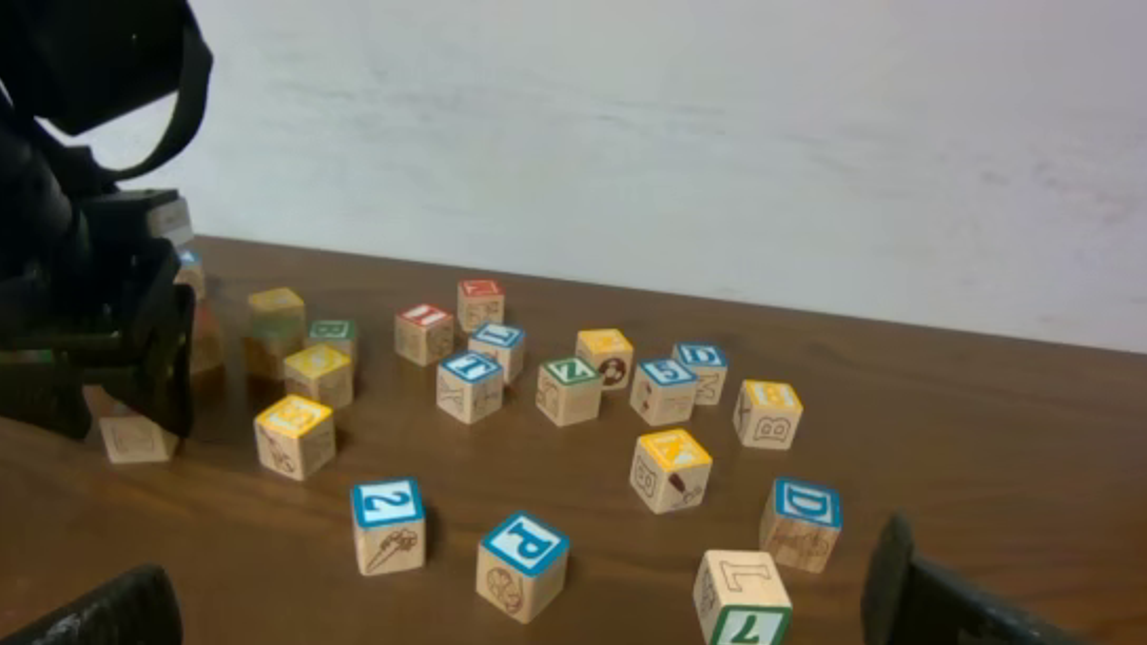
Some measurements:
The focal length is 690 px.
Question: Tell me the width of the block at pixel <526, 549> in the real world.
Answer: approx. 4.2 centimetres

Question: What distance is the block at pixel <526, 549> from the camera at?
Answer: approx. 29.3 centimetres

